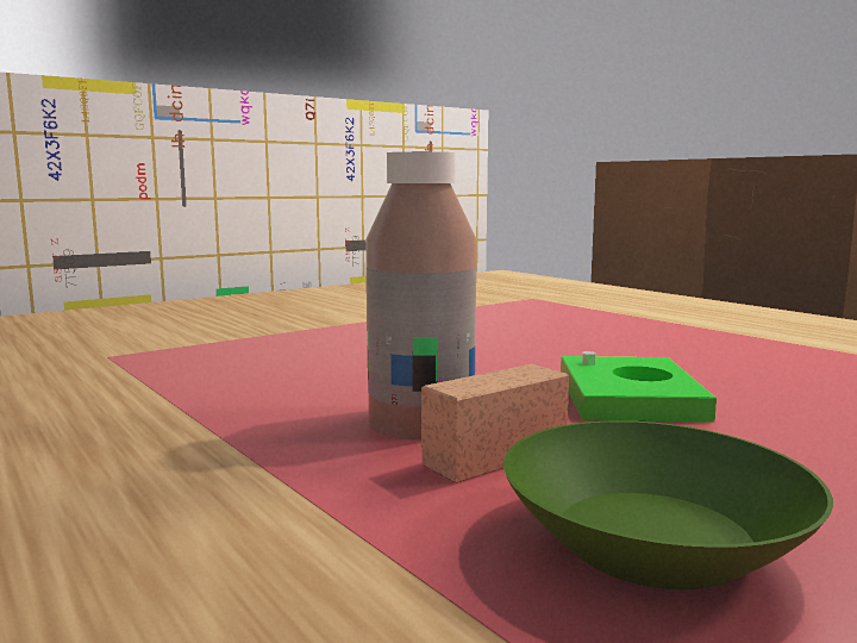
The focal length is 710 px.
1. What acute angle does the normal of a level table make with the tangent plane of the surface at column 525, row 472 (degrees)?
38°
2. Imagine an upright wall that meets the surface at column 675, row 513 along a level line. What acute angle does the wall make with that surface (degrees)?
90°
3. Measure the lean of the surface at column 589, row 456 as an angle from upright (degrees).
41°
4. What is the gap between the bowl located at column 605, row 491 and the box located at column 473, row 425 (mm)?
24 millimetres
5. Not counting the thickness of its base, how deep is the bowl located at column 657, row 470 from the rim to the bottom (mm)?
20 millimetres
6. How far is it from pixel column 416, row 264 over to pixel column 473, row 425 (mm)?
73 millimetres
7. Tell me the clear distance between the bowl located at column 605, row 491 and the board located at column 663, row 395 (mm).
71 millimetres
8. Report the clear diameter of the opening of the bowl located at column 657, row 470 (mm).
91 millimetres
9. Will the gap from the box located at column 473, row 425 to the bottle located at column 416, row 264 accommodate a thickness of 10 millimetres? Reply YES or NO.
YES
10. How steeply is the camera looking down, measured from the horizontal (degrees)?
11°
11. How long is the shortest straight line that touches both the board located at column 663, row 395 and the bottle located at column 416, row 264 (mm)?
51 millimetres
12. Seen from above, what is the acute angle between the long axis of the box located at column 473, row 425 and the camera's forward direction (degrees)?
53°
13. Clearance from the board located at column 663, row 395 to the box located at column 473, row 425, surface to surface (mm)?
35 millimetres
